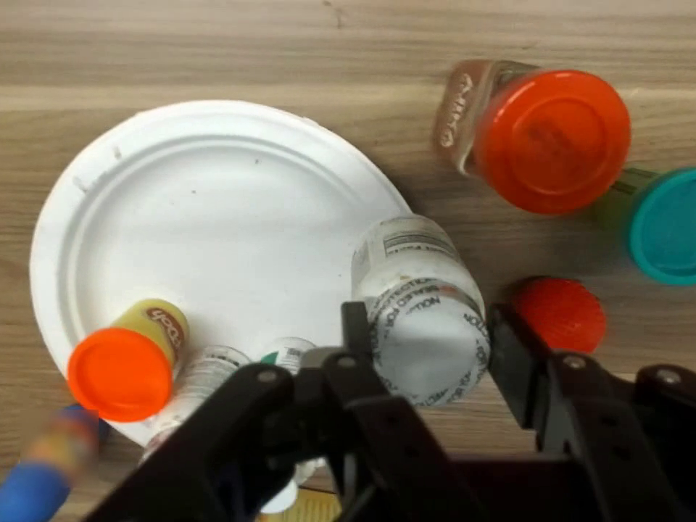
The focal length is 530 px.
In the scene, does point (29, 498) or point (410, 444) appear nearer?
point (410, 444)

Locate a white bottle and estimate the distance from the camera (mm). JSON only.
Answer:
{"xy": [417, 268], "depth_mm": 172}

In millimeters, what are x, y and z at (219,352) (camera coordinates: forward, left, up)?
(301, 73, -52)

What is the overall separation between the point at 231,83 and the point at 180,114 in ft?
0.10

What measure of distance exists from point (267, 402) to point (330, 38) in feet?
0.65

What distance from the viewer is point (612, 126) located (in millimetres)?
161

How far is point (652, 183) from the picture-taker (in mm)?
224

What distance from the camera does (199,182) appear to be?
27.5cm

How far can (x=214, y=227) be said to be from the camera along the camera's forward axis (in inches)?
11.22

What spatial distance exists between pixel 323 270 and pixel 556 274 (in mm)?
126

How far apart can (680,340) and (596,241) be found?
81 millimetres

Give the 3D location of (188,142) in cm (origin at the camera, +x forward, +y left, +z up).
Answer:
(25.6, 7.7, 5.7)

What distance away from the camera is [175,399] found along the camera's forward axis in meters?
0.26

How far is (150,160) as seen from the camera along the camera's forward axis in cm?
25.9

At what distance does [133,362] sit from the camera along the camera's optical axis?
25.5cm

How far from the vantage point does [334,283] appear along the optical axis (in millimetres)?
295

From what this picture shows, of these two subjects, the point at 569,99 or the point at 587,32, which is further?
the point at 587,32

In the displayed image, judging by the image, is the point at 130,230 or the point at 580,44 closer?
the point at 580,44
